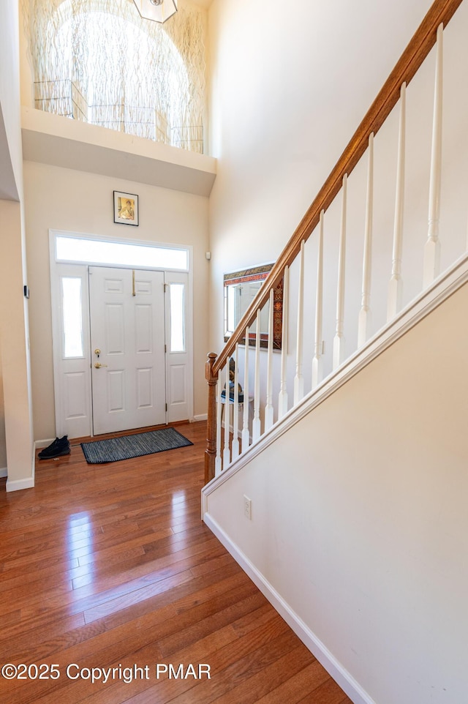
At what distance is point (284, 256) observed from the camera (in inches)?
58.7

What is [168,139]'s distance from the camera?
409 centimetres

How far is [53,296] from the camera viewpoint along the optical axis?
11.9 ft

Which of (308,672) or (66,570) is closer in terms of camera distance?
(308,672)

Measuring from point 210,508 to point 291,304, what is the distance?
1.81 meters

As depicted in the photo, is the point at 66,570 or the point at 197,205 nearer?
the point at 66,570

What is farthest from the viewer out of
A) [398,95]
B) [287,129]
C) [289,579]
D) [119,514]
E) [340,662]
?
[287,129]

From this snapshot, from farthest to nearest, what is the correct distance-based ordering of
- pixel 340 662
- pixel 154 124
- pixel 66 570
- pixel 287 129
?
1. pixel 154 124
2. pixel 287 129
3. pixel 66 570
4. pixel 340 662

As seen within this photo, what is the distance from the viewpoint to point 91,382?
3928mm

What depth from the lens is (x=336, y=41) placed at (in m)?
2.44

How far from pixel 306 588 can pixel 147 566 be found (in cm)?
101

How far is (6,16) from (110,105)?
2037mm

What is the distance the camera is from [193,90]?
165 inches

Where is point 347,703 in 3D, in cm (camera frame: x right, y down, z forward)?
(44, 135, 125)

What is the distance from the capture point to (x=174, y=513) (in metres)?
2.49

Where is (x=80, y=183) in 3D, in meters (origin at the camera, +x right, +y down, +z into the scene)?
(-1.74, -1.91, 3.70)

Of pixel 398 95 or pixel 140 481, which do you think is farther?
pixel 140 481

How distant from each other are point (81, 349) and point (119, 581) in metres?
2.66

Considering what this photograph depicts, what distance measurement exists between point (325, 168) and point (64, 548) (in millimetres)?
3323

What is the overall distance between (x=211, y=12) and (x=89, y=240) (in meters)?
3.27

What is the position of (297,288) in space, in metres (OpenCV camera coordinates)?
(0.57, -0.57, 2.94)

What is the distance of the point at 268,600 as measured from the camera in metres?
1.71

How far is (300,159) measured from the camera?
2842mm
